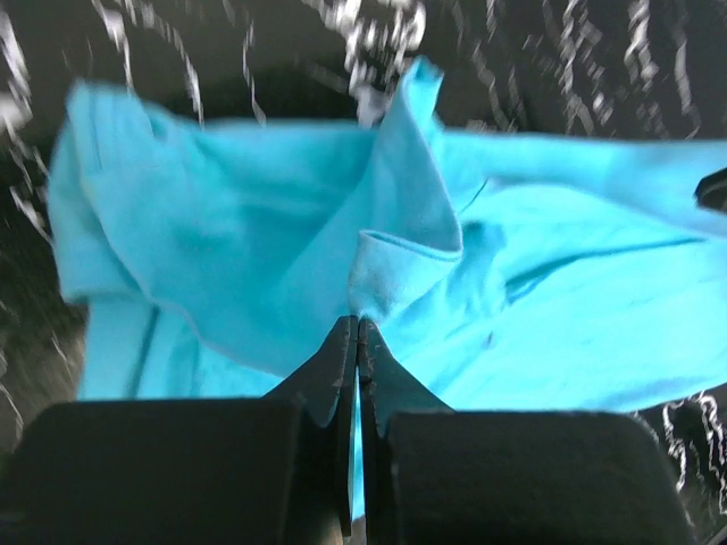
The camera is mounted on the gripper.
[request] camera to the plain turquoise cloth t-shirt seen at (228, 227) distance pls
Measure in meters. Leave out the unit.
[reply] 0.204
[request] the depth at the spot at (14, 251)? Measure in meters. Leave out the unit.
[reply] 0.182
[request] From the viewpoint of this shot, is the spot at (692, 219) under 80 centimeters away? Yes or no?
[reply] Yes
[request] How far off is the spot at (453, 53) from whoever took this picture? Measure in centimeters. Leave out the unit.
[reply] 25.5
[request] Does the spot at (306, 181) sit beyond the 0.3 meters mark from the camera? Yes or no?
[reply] No
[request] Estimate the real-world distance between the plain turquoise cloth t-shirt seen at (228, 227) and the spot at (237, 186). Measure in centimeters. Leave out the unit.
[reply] 1.9
